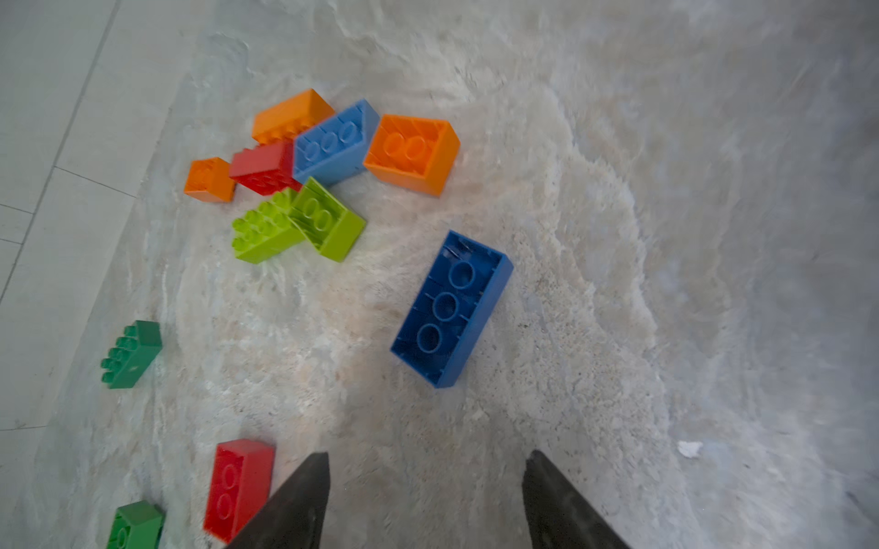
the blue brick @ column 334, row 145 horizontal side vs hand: Left.
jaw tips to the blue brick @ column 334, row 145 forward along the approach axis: 15.1 cm.
